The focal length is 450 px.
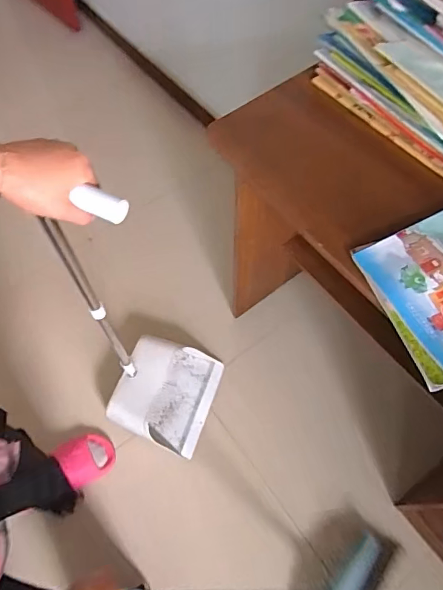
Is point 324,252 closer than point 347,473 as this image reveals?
Yes

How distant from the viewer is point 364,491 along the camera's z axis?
1037mm

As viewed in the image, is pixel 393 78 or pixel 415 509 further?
pixel 415 509

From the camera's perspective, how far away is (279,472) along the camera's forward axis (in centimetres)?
109.9

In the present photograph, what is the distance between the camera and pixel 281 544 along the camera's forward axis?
104.3 cm

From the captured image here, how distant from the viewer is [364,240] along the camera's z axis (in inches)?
22.52

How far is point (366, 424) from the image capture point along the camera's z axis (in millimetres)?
1066

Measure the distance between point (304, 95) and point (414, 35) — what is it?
17.9 centimetres

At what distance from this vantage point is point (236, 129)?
669mm

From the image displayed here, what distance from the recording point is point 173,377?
1.20m

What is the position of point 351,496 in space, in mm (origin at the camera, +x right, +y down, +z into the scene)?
(278, 431, 1041)

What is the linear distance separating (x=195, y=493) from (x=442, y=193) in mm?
878

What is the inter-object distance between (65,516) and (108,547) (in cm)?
12.3

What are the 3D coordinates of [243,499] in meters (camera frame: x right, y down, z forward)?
(0.045, 0.469, 1.100)

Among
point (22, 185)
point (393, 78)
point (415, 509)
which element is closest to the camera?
point (22, 185)

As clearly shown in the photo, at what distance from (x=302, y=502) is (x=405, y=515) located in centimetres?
22.1

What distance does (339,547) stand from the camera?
1.01 meters

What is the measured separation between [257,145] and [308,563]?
0.87m

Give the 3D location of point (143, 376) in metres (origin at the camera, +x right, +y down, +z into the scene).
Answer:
(-0.198, 0.191, 1.112)

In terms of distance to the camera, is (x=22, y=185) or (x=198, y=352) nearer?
(x=22, y=185)

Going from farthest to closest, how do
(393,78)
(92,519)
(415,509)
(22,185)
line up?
(92,519) > (415,509) > (393,78) > (22,185)

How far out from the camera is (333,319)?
3.792ft

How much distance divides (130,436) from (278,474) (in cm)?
37.6
